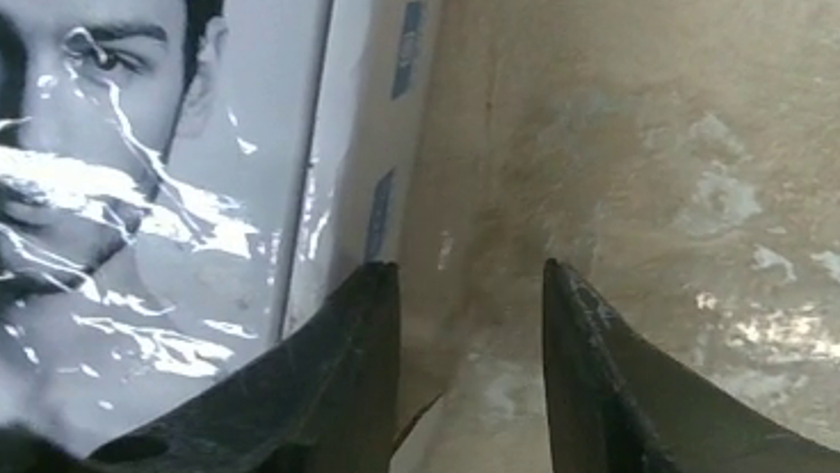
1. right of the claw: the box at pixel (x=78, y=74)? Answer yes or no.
no
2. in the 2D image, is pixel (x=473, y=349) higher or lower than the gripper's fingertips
lower
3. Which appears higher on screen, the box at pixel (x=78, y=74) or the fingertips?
the box at pixel (x=78, y=74)
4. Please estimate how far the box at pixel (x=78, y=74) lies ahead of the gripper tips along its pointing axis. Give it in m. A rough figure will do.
0.01 m
